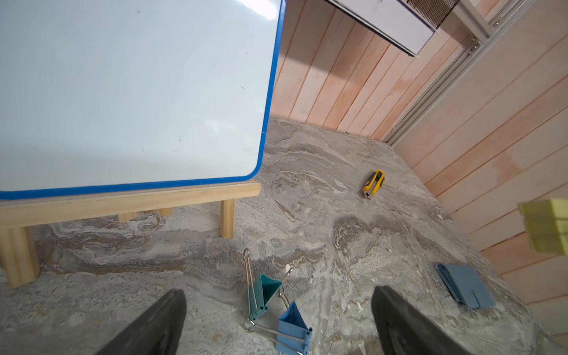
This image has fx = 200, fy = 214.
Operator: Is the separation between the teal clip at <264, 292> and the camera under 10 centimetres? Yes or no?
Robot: no
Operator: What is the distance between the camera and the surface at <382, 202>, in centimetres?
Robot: 48.3 centimetres
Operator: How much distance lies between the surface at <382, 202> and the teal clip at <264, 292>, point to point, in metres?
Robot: 0.387 metres
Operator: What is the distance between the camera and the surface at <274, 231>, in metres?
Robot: 0.302 metres
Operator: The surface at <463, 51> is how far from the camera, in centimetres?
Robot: 60.9 centimetres
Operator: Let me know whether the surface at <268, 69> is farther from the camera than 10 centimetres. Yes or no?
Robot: yes
